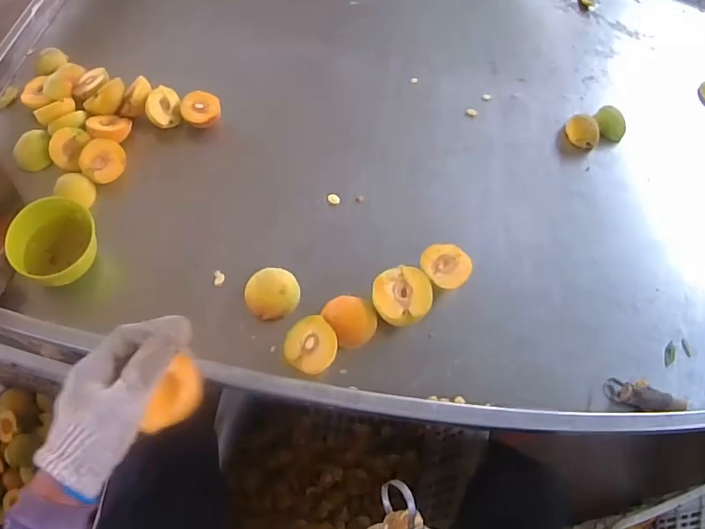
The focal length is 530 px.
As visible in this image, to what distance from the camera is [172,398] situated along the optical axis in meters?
0.384

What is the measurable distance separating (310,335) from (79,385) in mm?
280

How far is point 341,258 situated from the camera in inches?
26.12

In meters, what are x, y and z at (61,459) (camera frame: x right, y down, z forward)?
(-0.182, 0.140, 0.305)

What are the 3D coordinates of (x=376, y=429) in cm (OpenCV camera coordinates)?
(6.0, 30.2, 96.0)

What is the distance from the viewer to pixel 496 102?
32.62 inches

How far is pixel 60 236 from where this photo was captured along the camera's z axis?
1.915ft

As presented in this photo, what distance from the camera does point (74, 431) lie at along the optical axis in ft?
1.030

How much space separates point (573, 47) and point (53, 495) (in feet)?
3.571

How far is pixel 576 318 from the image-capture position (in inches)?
26.50

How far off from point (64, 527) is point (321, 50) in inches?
30.18

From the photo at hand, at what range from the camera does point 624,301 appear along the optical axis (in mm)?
694

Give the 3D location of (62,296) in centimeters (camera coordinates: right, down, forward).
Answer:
(-35.7, 4.9, 59.6)

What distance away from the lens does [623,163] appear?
2.677 ft

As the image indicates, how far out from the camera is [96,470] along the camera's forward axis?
31.8 centimetres
